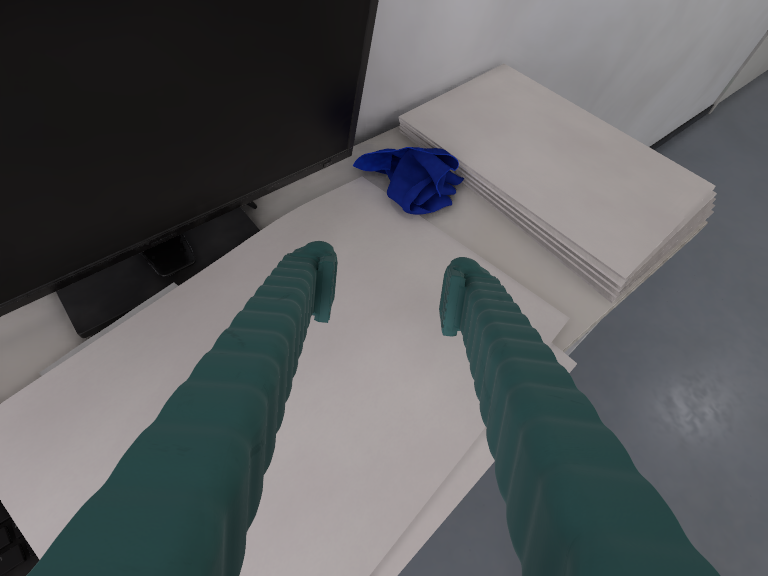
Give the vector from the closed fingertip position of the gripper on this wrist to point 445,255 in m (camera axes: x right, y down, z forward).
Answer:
(0.073, -0.040, 0.265)

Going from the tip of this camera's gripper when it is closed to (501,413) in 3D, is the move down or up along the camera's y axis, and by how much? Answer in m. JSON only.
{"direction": "down", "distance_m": 0.040}

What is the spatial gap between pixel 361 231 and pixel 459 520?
2.759 feet

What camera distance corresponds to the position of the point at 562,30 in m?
0.87

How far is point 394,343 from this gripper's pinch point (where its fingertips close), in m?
0.19

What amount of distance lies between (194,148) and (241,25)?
0.12 meters

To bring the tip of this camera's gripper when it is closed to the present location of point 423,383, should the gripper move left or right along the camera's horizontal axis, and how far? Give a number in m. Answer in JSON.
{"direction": "right", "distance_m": 0.037}

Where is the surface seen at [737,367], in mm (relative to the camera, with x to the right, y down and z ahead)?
(1078, 242, 1391)

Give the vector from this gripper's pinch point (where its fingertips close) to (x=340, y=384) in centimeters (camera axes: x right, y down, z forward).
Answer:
(-4.6, 9.6, 14.8)

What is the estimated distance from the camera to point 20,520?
36.1 centimetres

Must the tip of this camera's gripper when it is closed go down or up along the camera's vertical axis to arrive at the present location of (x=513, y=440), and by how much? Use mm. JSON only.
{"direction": "down", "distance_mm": 42}

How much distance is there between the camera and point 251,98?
415mm

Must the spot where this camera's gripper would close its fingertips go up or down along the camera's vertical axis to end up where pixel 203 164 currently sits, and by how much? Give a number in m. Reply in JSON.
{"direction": "up", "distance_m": 0.119}

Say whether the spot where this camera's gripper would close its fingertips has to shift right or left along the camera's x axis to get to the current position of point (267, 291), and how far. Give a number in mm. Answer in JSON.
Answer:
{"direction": "left", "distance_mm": 54}

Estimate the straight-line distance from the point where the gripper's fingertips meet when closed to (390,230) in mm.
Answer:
285

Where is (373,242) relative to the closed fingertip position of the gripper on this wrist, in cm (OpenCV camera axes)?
(-1.6, -5.5, 25.4)

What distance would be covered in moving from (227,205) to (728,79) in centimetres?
241.4

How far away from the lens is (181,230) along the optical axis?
1.626ft

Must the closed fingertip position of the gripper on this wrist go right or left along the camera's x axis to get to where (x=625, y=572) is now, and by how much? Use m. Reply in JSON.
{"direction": "right", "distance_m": 0.033}

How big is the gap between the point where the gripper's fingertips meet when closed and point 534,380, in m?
0.17
